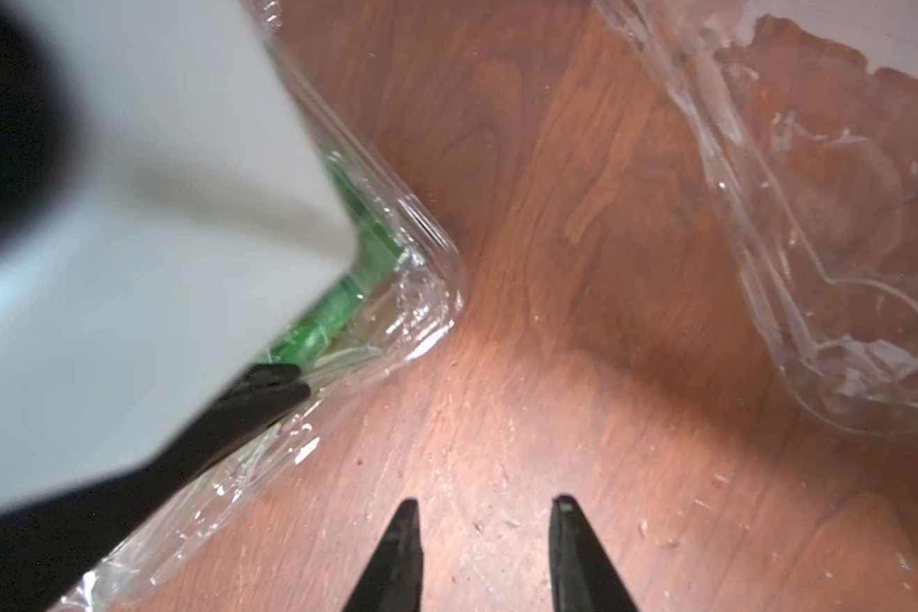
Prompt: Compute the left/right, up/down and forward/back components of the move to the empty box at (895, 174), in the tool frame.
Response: 0.105m right, 0.051m up, 0.061m forward

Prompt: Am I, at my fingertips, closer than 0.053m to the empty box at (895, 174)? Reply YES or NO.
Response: NO

